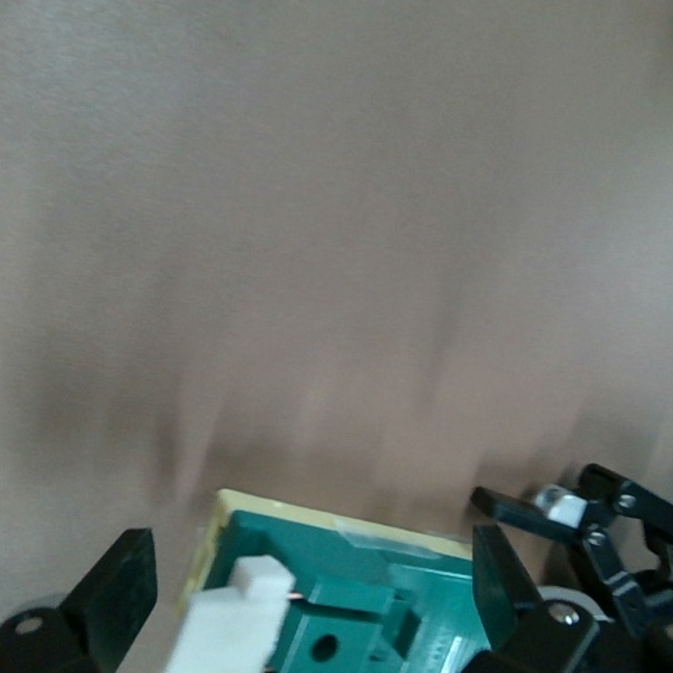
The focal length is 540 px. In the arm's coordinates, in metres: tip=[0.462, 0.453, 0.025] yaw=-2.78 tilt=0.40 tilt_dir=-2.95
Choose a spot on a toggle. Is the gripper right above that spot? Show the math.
Toggle: pixel (234, 617)
Where the gripper would land: (309, 530)
Offset right in the image ≈ -0.029 m
Offset up in the image ≈ -0.005 m
Image right, in the arm's axes = (cos(yaw), sin(yaw)) = (cos(-2.78), sin(-2.78)) = (-0.935, -0.354)
Image up, in the arm's axes = (-sin(yaw), cos(yaw)) = (0.354, -0.935)
Move = offset right · image right + offset up · image up = -0.029 · (-0.935, -0.354) + (-0.005) · (0.354, -0.935) = (0.025, 0.015) m
Target = tip + move = (0.462, 0.453) + (0.025, 0.015) = (0.487, 0.468) m
Distance to move = √(0.025² + 0.015²) = 0.029 m
Lined up (within 0.02 m)? 0.029 ≥ 0.02, so no
